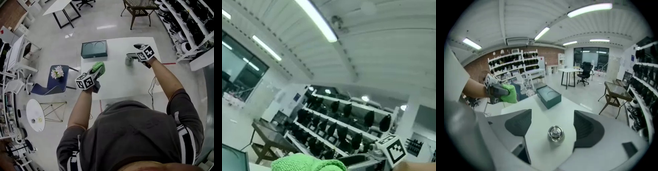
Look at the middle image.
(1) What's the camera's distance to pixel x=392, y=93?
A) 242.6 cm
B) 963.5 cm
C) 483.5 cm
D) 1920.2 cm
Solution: A)
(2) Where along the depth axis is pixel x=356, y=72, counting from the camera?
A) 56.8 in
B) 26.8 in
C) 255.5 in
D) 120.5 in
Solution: D)
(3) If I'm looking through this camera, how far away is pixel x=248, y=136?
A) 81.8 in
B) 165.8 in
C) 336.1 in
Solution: A)
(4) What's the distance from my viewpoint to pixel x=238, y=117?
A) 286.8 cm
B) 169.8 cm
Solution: A)
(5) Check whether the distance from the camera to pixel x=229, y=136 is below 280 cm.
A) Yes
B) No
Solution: A)
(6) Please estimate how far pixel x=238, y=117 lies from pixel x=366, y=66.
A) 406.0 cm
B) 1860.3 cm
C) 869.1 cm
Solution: A)
